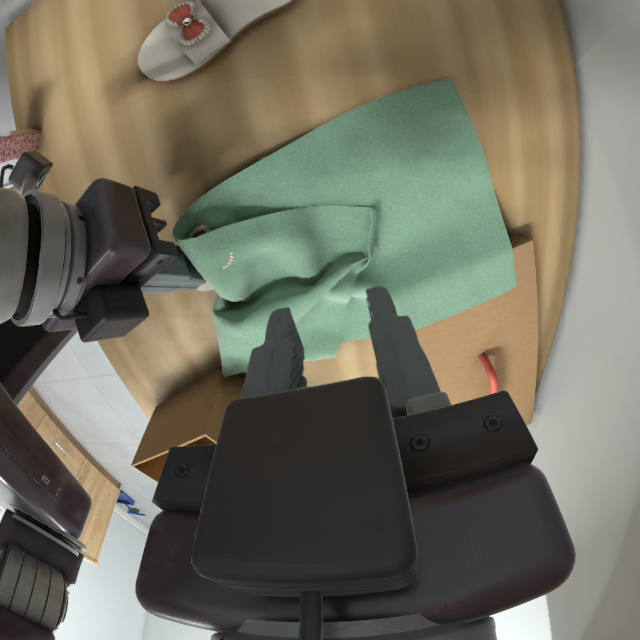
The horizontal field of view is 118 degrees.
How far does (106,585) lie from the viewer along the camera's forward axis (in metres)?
1.687

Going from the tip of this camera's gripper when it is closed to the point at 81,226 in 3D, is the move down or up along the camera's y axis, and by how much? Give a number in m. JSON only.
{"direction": "up", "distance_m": 0.046}

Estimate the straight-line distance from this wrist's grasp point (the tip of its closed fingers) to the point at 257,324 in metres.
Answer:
0.127

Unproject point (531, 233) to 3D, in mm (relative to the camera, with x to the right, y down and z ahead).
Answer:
(218, -89, 262)

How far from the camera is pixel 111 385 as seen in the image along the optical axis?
4.659 feet

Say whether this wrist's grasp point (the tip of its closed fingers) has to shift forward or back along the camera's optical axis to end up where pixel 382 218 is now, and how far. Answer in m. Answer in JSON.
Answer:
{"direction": "forward", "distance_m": 0.098}

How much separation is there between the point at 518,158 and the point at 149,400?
514 millimetres

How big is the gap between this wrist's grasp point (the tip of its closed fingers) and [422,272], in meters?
0.144

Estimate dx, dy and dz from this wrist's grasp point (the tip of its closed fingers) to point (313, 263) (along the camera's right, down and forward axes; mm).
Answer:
(-12, -49, 105)

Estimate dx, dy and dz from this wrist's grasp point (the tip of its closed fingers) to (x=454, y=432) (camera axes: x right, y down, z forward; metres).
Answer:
(0.024, 0.025, -0.096)

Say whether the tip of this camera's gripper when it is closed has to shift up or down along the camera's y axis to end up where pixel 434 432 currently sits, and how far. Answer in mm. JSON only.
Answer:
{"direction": "down", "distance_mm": 25}

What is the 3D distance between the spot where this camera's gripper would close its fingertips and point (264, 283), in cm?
14.3

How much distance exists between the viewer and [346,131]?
216 millimetres

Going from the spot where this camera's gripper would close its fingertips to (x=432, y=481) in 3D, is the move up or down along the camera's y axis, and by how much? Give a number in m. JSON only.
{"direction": "down", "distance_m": 0.032}

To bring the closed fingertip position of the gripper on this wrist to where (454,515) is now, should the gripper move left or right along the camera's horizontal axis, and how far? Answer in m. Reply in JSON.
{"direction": "right", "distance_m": 0.018}

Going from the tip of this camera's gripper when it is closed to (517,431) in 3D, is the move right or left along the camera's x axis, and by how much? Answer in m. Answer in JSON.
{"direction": "right", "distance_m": 0.037}

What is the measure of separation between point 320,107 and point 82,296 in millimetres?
214

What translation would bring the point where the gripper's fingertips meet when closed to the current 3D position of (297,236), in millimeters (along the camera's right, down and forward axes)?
(-25, -68, 88)

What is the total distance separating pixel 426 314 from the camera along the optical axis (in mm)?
282

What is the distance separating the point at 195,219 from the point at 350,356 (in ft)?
0.689
